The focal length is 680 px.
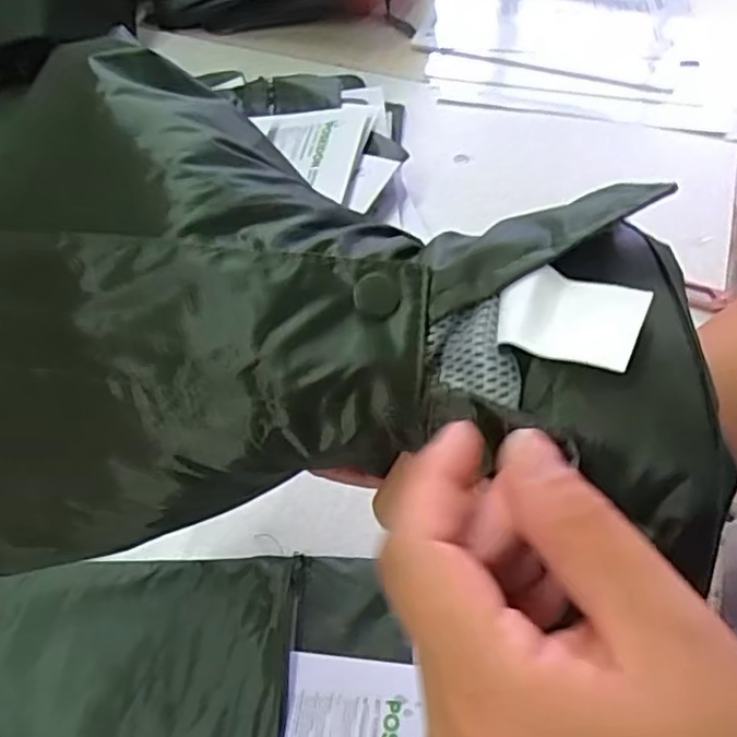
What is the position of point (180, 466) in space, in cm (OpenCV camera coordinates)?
(-6.0, 3.2, 21.9)

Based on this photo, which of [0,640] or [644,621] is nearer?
[644,621]

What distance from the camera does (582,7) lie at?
937 millimetres

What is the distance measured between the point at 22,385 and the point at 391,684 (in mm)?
244

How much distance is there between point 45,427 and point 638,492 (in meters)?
0.191

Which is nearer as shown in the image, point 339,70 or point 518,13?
point 339,70

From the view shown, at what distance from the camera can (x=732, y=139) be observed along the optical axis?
26.51 inches

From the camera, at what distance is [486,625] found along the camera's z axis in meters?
0.138

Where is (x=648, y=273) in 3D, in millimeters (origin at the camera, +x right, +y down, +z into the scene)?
(92, -31, 223)

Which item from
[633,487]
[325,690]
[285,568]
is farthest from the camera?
[285,568]

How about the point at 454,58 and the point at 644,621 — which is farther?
the point at 454,58

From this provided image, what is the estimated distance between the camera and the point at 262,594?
1.281 ft

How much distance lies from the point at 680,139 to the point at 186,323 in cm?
62.2

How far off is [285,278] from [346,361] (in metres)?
0.031

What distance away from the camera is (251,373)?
0.205m

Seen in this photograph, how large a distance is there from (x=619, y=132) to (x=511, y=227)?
535 millimetres

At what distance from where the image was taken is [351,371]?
20.3cm

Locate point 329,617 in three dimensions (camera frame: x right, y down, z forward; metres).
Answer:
(-0.022, 0.141, 0.380)

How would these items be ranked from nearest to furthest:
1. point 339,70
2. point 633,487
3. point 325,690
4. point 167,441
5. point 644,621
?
1. point 644,621
2. point 633,487
3. point 167,441
4. point 325,690
5. point 339,70

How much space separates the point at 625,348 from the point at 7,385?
200 millimetres

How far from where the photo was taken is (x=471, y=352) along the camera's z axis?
20.5 centimetres

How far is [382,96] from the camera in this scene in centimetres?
69.9

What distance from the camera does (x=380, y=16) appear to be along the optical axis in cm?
82.7
